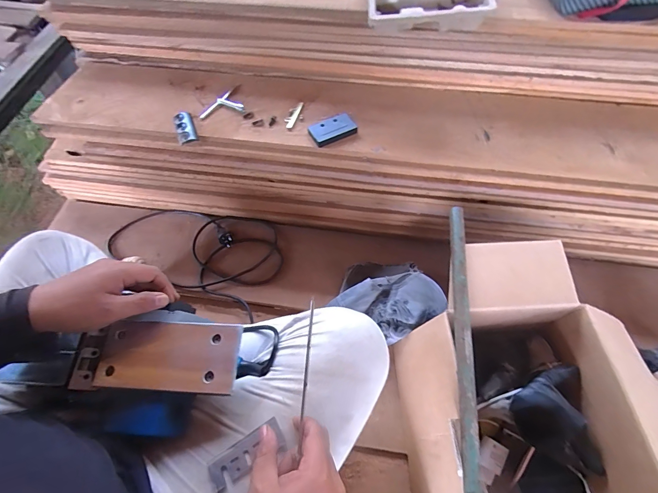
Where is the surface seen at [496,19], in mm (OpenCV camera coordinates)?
(286, -387, 579)

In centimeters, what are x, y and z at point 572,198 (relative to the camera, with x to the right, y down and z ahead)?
(41.4, -8.2, 57.6)

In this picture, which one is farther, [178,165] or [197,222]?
[197,222]

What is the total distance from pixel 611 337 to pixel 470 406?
0.270 m

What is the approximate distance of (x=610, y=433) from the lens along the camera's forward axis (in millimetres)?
450

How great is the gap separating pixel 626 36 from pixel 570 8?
0.379 ft

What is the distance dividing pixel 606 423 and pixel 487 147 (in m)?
0.446

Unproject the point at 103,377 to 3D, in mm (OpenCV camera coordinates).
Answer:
(-251, 145, 377)

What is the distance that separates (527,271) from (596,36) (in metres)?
0.439

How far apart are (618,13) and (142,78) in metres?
0.880

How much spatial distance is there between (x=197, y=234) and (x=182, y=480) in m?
0.510

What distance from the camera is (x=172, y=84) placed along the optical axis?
27.09 inches

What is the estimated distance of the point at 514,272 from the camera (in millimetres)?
499

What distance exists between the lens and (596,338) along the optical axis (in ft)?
1.535

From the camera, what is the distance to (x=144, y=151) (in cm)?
64.3

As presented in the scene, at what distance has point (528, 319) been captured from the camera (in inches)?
20.85

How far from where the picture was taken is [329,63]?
0.669 m

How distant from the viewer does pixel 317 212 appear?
0.724 m

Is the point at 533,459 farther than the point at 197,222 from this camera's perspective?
No

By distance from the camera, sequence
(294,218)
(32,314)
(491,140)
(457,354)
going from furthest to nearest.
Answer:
(294,218)
(491,140)
(457,354)
(32,314)

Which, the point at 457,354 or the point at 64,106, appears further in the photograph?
the point at 64,106

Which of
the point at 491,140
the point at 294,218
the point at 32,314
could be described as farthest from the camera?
the point at 294,218

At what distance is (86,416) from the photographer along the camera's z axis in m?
0.397
